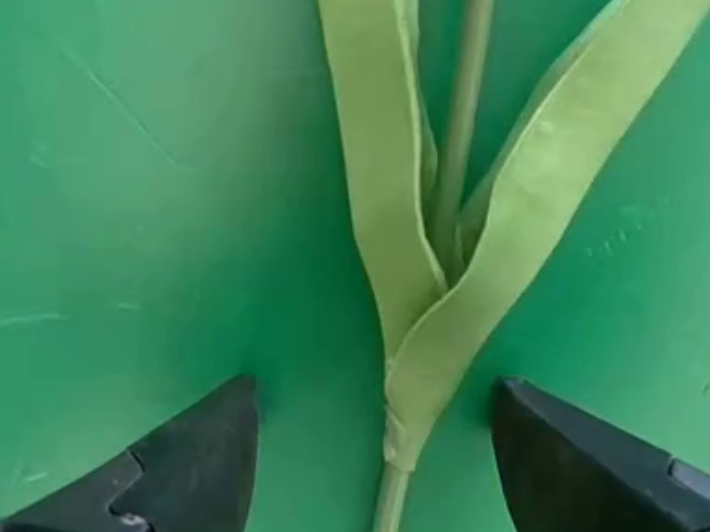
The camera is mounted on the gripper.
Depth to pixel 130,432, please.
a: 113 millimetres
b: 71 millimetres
a
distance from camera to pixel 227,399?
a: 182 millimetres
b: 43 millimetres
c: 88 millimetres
c
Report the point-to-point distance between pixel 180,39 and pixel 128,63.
10 millimetres
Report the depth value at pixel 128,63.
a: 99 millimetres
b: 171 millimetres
a
